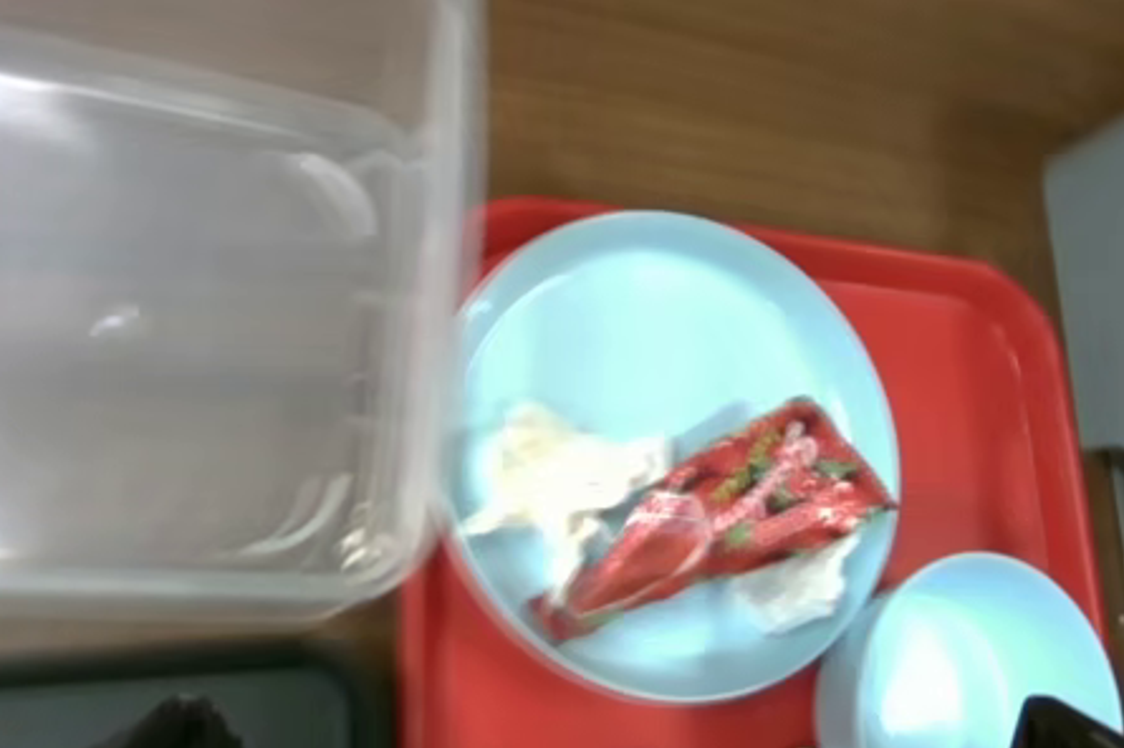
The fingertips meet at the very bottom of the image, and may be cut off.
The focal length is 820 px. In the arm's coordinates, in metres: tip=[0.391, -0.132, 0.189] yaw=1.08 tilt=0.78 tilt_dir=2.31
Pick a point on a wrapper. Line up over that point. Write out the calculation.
Wrapper: pixel (731, 509)
Going straight down, the gripper lands at: (435, 698)
Error right in the picture ≈ 0.098 m
Error up in the picture ≈ 0.066 m
Picture right, in the arm's axes = (cos(yaw), sin(yaw)) = (cos(1.08), sin(1.08)) = (0.471, 0.882)
Picture up, in the arm's axes = (-sin(yaw), cos(yaw)) = (-0.882, 0.471)
Move = error right × picture right + error up × picture up = 0.098 × (0.471, 0.882) + 0.066 × (-0.882, 0.471) = (-0.012, 0.118) m
New position = tip + move = (0.391, -0.132) + (-0.012, 0.118) = (0.379, -0.014) m
Distance to move = √((-0.012)² + 0.118²) = 0.119 m
Lined up to begin with (within 0.02 m)? 0.119 ≥ 0.02, so no
